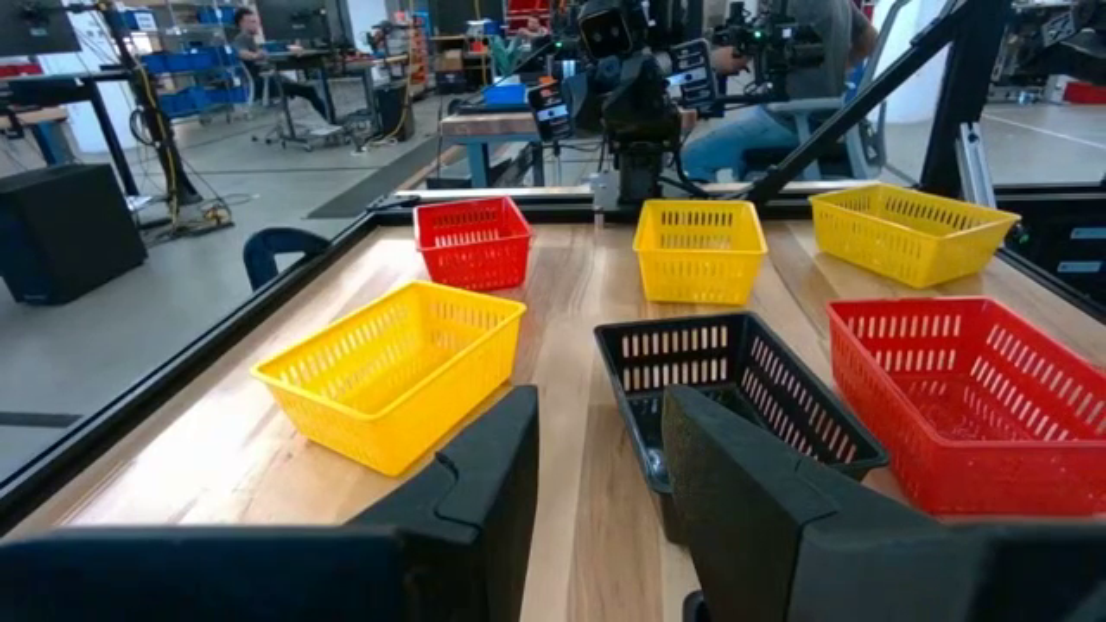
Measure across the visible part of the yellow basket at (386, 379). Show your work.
True span ≈ 16.0 cm
Edges: (308, 436), (483, 295)
Span in pixels = sqrt((483 - 308)^2 + (436 - 295)^2) = 225 px
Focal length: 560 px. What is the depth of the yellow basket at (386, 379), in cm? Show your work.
Distance = focal length * true span / span in pixels = 560 * 16.0 / 225 = 39.8 cm
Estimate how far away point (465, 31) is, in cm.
397.1
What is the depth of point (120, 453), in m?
0.37
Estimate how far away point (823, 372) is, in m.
0.42
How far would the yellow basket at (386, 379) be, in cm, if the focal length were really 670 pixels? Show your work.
Distance = focal length * true span / span in pixels = 670 * 16.0 / 225 = 47.6 cm
